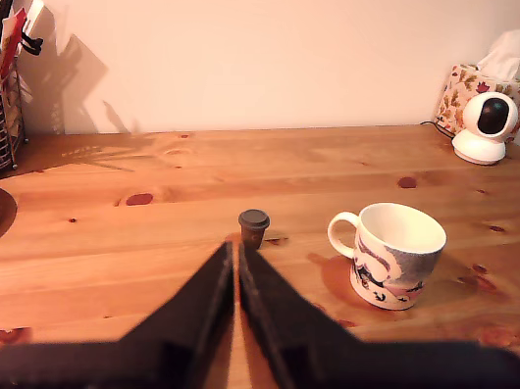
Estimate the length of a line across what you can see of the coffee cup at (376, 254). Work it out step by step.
Actual size ≈ 10.8 cm
Edges: (356, 292), (404, 204)
Size in the image = sqrt((404 - 356)^2 + (292 - 204)^2) = 100 px
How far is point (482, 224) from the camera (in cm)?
59.9
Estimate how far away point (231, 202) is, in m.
0.61
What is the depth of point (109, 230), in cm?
53.9
